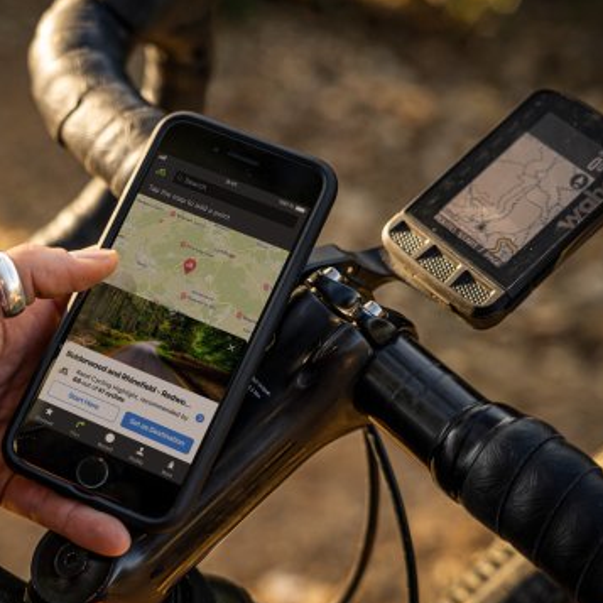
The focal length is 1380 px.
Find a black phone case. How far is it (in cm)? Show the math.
Location: (247, 362)
Edges: (98, 507), (277, 146)
Size in pixels = √((277 − 98)² + (507 − 146)²) = 403 px
Real size ≈ 13.3 cm
Distance from the camera = focal length × real size ÷ size in pixels = 1380 × 13.3 ÷ 403 = 45.5 cm
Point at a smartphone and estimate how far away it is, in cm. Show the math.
Location: (173, 320)
Edges: (81, 499), (260, 141)
Size in pixels = √((260 − 81)² + (499 − 141)²) = 400 px
Real size ≈ 13.7 cm
Distance from the camera = focal length × real size ÷ size in pixels = 1380 × 13.7 ÷ 400 = 47.3 cm
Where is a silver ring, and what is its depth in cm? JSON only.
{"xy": [4, 282], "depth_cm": 48.8}
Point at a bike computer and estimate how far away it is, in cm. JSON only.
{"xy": [514, 208], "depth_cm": 47.4}
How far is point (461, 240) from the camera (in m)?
0.473
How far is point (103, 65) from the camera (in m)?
0.527
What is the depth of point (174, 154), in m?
0.486
